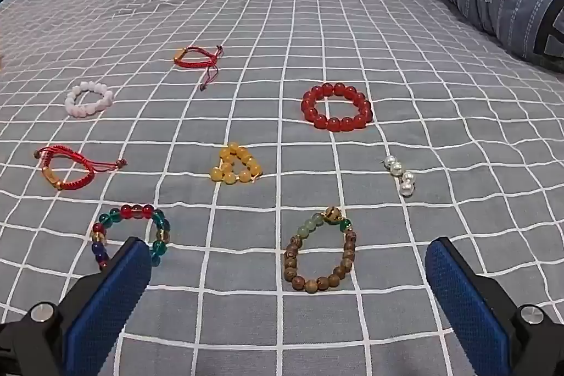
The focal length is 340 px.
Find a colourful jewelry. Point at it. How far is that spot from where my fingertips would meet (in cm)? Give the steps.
Where the fingertips would meet: pixel (295, 241), depth ≈ 12.9 cm
Colourful jewelry: pixel (320, 91), depth ≈ 36.9 cm
Forward = object depth - fingertip depth = 36.9 - 12.9 = 24.0 cm
Right of the fingertips ≈ 3.1 cm
Down from the fingertips ≈ -9.9 cm
Distance = √(forward² + right² + down²) = √(24.0² + 3.1² + (-9.9)²) = 26.1 cm
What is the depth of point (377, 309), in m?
0.187
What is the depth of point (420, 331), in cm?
17.2
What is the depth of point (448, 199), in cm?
25.9
